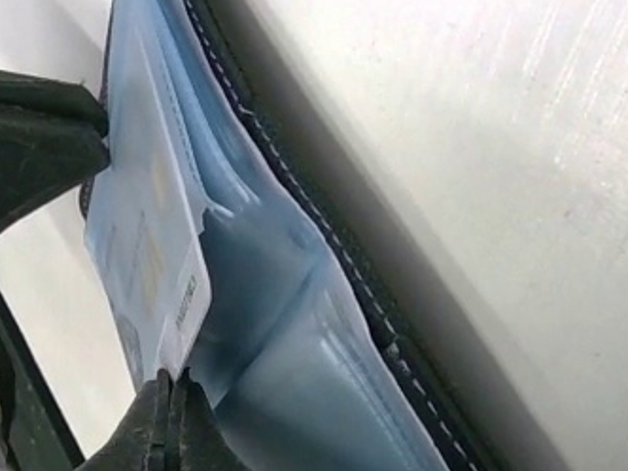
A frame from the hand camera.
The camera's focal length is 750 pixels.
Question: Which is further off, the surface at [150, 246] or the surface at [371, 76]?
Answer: The surface at [150, 246].

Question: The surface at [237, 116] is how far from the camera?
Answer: About 12.0 cm.

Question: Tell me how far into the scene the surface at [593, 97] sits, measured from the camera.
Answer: About 8.4 cm.

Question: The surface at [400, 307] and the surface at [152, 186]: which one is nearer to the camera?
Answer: The surface at [400, 307].

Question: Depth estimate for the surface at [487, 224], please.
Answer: About 9.8 cm.

